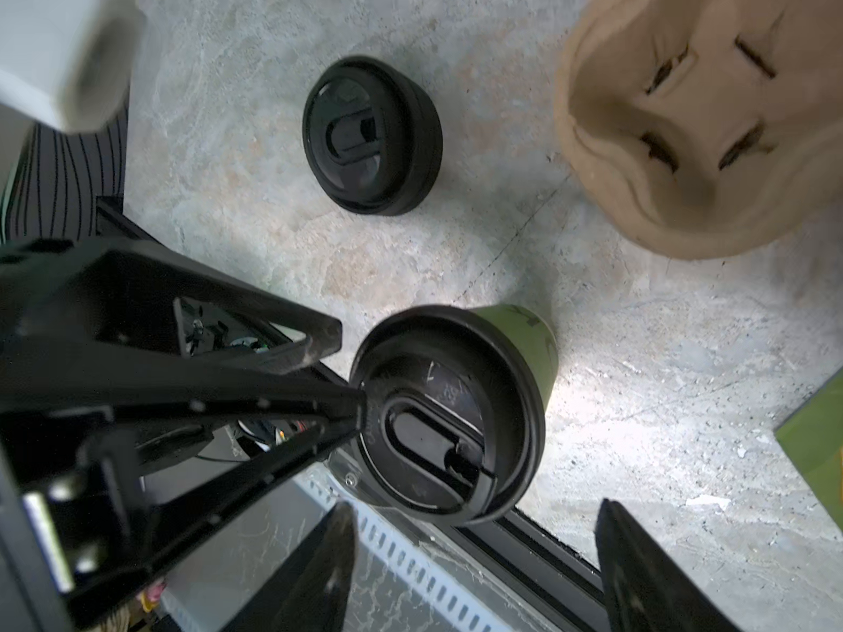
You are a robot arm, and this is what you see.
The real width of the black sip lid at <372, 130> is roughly 0.09 m.
